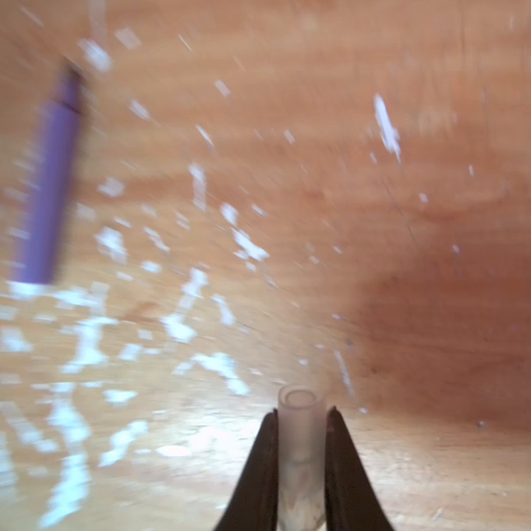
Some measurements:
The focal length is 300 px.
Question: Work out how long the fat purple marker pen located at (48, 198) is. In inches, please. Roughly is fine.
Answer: I'd say 5 in.

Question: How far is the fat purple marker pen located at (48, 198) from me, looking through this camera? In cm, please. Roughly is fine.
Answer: Maybe 16 cm.

